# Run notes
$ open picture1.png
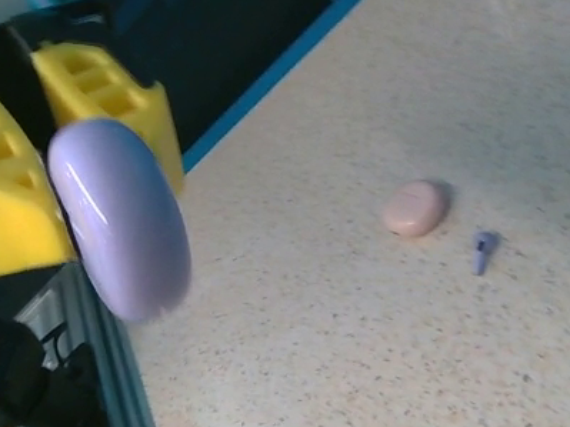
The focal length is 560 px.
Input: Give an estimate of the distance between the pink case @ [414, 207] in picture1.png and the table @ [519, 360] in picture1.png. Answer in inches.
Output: around 5.8 inches
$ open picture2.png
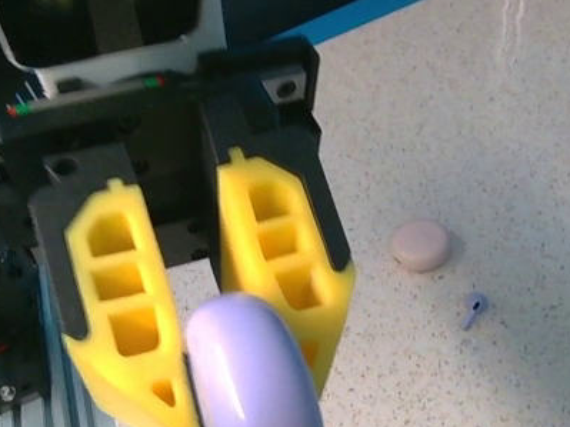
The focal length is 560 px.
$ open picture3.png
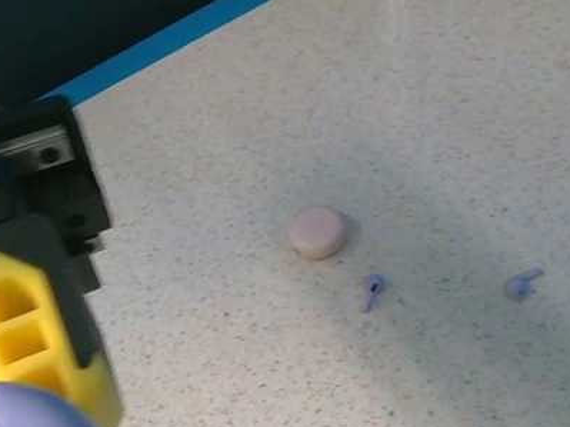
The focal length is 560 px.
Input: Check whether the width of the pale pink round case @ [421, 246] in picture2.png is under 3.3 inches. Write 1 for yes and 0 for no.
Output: 1
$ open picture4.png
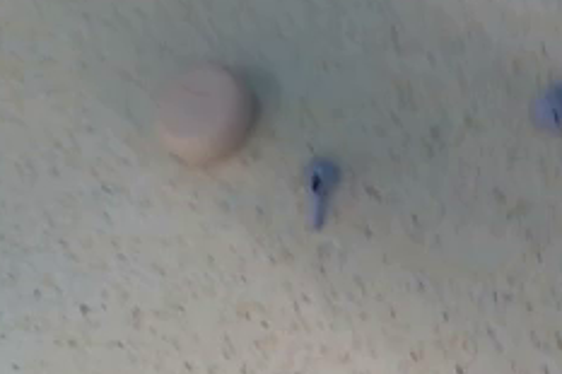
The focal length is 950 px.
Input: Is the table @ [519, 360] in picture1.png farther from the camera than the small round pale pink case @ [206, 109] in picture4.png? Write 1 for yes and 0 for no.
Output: 0
